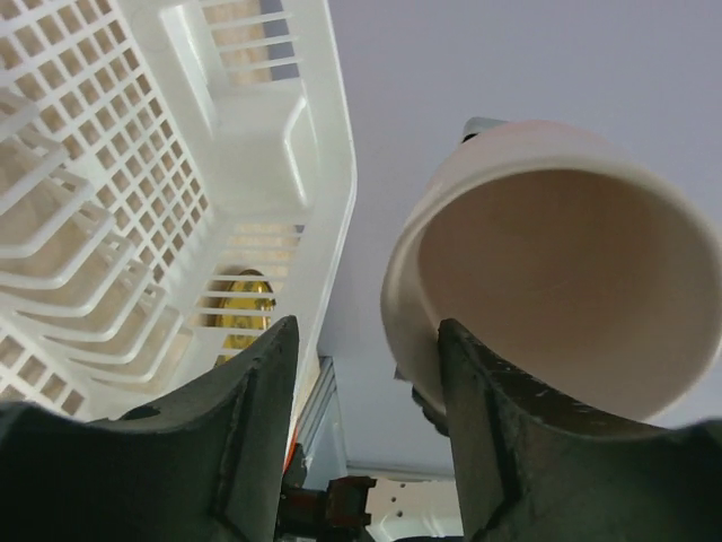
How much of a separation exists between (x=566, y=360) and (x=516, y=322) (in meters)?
0.024

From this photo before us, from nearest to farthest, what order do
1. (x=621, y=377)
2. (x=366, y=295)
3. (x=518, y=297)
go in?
(x=621, y=377), (x=518, y=297), (x=366, y=295)

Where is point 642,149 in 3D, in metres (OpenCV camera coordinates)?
(0.397, -0.176, 0.628)

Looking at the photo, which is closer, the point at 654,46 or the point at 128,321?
the point at 128,321

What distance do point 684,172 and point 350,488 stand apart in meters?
0.648

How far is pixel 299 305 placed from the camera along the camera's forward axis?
36.8 centimetres

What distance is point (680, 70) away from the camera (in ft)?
1.901

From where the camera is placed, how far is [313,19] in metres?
0.407

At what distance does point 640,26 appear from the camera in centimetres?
56.9

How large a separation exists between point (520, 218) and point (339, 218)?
0.965ft

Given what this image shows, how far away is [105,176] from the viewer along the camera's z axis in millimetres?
316

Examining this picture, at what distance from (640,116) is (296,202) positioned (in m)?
0.504

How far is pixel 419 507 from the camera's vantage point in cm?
53.1

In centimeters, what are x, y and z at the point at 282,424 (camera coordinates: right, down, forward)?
(-2.2, 4.0, 11.4)

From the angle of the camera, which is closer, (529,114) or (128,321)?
(128,321)

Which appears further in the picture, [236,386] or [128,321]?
[128,321]

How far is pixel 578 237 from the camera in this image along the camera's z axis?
0.556 ft

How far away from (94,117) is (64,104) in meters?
0.023

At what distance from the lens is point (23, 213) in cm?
24.9

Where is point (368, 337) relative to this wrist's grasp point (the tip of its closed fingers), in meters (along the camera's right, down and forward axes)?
(0.002, 0.107, 0.707)

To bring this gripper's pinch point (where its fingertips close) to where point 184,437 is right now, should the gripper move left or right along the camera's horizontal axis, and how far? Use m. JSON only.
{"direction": "left", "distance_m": 0.025}

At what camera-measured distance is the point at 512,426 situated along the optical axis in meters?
0.071

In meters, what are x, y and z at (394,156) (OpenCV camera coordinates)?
(0.044, -0.184, 0.702)

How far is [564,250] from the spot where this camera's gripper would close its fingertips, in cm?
8.6

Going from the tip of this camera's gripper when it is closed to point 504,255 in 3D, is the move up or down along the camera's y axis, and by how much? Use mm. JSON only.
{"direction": "up", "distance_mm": 26}

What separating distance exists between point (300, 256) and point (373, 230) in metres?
0.363

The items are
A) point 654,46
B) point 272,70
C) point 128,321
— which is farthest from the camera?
point 654,46
